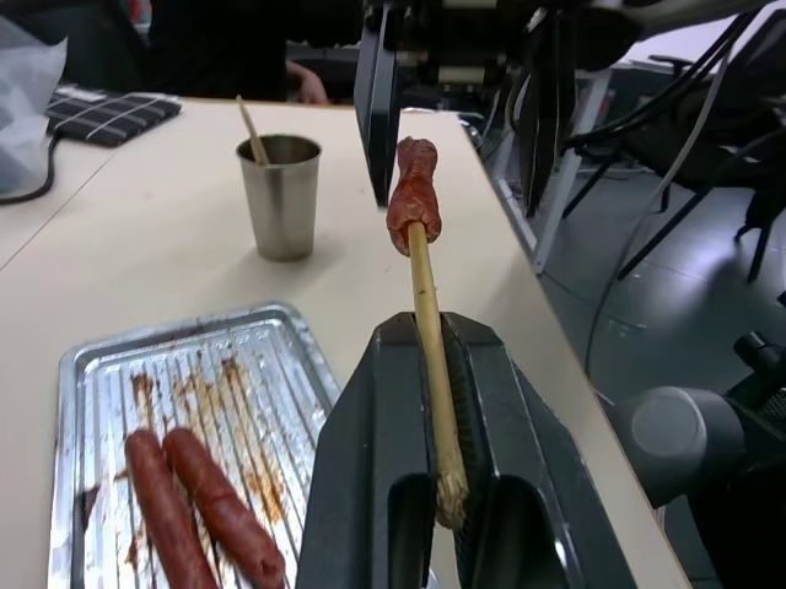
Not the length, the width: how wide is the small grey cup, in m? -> 0.051 m
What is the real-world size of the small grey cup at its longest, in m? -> 0.098 m
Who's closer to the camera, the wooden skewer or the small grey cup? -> the wooden skewer
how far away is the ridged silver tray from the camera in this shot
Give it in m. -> 0.260 m
